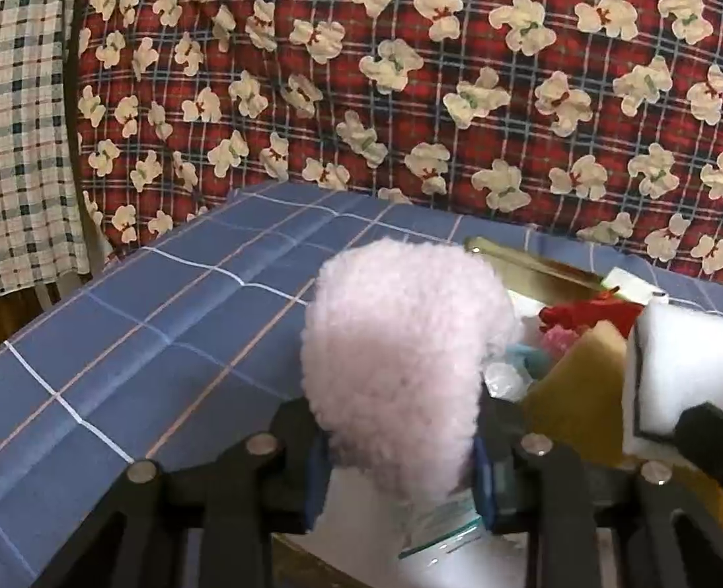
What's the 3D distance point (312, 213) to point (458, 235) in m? Straight line: 0.177 m.
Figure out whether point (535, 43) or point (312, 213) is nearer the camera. Point (535, 43), it seems.
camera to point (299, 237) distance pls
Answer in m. The depth is 0.421 m.
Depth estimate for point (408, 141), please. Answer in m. I'd estimate 0.479 m.
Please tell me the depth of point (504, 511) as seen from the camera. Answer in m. Roughly 0.065 m from the viewpoint.
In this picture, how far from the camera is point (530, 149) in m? Close to 0.425 m.
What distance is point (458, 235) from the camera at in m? About 0.460 m.
